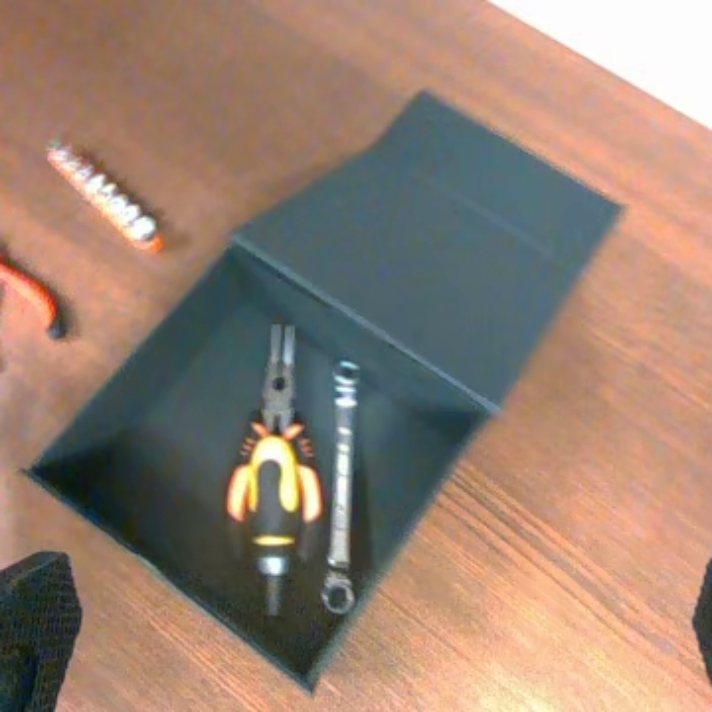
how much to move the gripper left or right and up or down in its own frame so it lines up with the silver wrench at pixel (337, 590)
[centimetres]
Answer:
3.3cm to the left, 23.7cm down
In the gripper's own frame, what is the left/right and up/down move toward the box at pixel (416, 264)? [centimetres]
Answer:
1.8cm to the right, 5.9cm down
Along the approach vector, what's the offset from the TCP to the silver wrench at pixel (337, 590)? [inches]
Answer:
9.4in
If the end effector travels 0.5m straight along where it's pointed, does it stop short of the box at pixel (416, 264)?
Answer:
No
